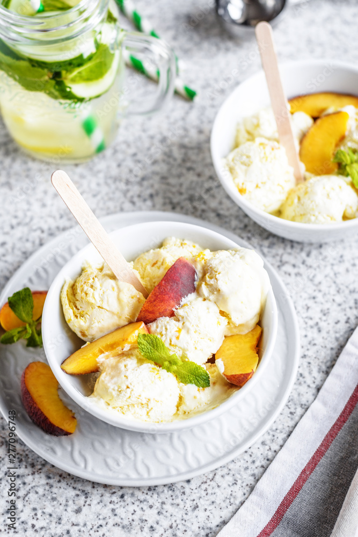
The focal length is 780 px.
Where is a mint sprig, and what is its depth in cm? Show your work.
Pixel: (172, 361)
Edges: (138, 339), (209, 385)
Apparent size = sqrt((209 - 138)**2 + (385 - 339)**2) = 85 px
Real size ~ 4.9 cm
Depth = focal length * real size / apparent size = 780 * 4.9 / 85 = 45.0 cm
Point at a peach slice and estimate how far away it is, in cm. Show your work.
Pixel: (102, 347)
Edges: (64, 370), (144, 324)
Apparent size = sqrt((144 - 64)**2 + (370 - 324)**2) = 92 px
Real size ~ 5.4 cm
Depth = focal length * real size / apparent size = 780 * 5.4 / 92 = 45.8 cm
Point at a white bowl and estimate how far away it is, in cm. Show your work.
Pixel: (71, 342)
Edges: (48, 358), (270, 289)
Apparent size = sqrt((270 - 48)**2 + (358 - 289)**2) = 232 px
Real size ~ 14.0 cm
Depth = focal length * real size / apparent size = 780 * 14.0 / 232 = 47.1 cm
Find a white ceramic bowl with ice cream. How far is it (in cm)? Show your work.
Pixel: (197, 328)
Edges: (55, 375), (268, 278)
Apparent size = sqrt((268 - 55)**2 + (375 - 278)**2) = 234 px
Real size ~ 13.7 cm
Depth = focal length * real size / apparent size = 780 * 13.7 / 234 = 45.7 cm
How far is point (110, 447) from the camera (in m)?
0.48
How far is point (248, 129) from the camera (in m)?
0.57
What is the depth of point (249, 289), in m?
0.46
